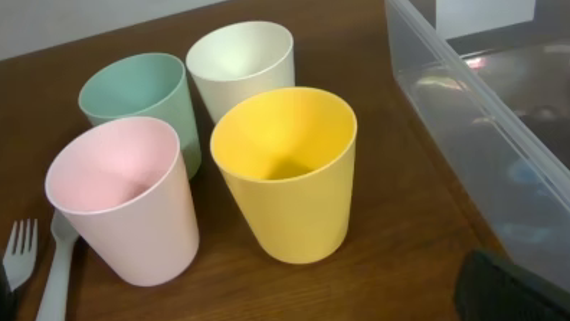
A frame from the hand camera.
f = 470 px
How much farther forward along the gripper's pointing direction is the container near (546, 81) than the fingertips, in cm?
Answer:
26.2 cm.
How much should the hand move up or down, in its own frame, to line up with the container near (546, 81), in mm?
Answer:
65 mm down.
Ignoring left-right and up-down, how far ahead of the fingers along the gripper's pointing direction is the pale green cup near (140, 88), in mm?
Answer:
266 mm.
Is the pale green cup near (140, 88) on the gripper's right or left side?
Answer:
Left.
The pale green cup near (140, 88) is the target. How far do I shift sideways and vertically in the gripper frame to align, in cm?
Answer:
7.8 cm to the left, then 7.4 cm down.
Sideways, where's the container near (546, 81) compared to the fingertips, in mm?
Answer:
237 mm to the right.
